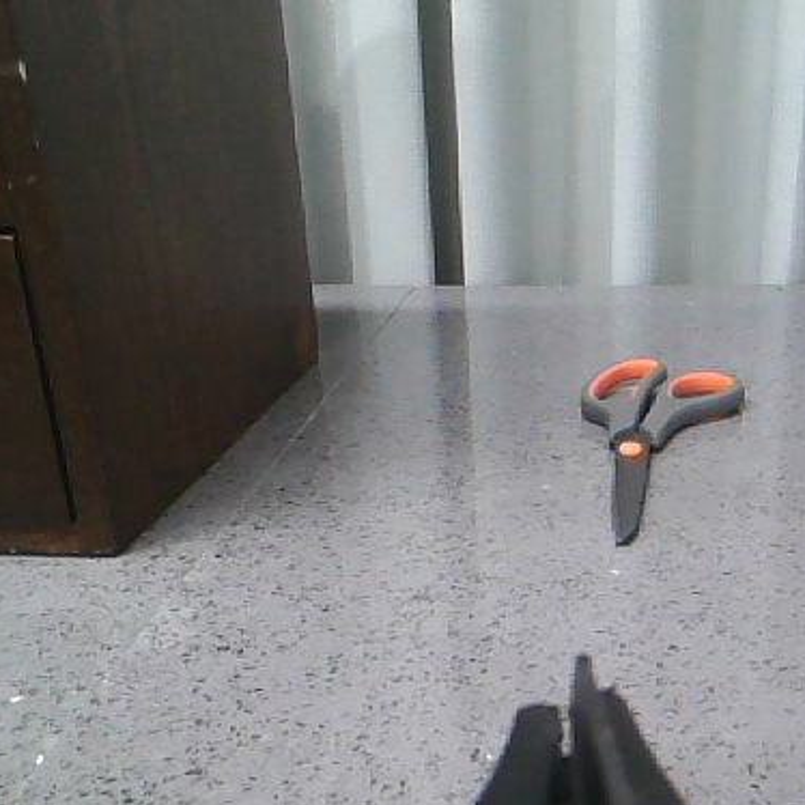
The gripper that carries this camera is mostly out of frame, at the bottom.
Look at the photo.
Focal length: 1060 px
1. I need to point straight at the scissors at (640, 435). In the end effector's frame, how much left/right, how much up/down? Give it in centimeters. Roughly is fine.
Right 3 cm, down 7 cm.
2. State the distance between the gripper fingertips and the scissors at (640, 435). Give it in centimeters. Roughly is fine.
Around 37 cm.
